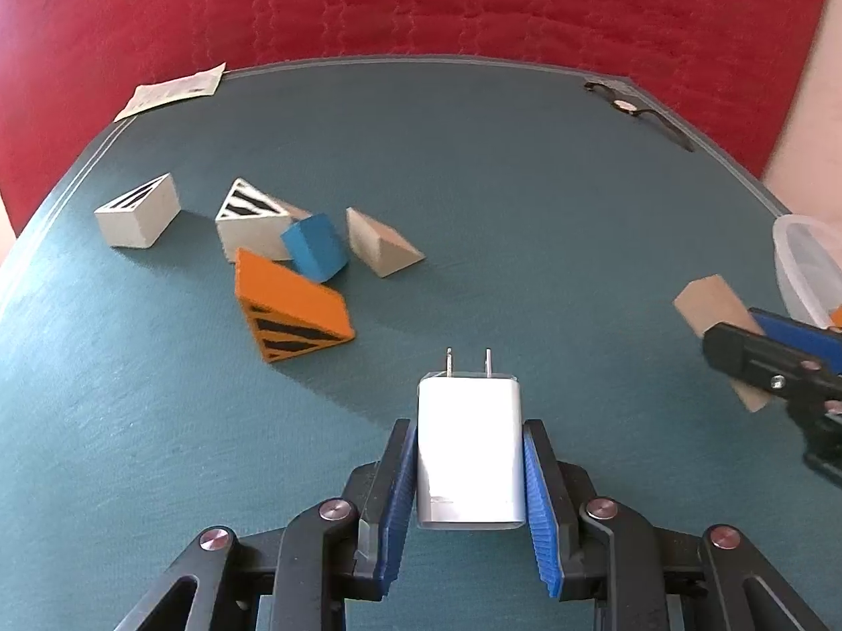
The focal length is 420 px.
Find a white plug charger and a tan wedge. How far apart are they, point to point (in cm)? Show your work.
White plug charger: at (471, 455), depth ≈ 10.7 cm
Tan wedge: at (381, 251), depth ≈ 19.1 cm
Difference across the image ≈ 8.2 cm
Depth difference = 19.1 - 10.7 = 8.4 cm
Straight-line distance = sqrt(difference across the image^2 + depth difference^2) = sqrt(8.2^2 + 8.4^2) = 11.7 cm
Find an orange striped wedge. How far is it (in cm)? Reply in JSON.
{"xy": [290, 308], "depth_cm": 15.2}
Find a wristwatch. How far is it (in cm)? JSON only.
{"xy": [625, 107], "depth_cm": 44.4}
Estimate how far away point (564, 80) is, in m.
0.496
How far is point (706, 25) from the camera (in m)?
0.514
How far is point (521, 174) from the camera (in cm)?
29.4
